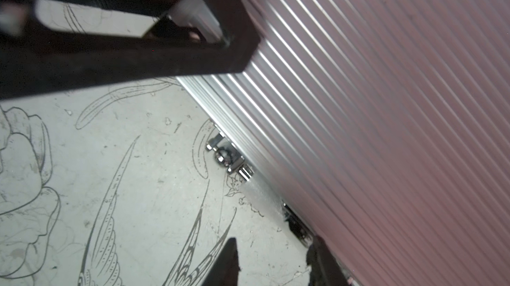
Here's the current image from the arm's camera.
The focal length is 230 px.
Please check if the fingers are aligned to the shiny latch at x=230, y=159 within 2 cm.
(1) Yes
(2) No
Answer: 2
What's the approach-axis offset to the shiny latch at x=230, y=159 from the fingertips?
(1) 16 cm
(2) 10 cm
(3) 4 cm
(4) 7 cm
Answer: 4
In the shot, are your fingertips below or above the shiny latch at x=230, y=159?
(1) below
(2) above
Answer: 1
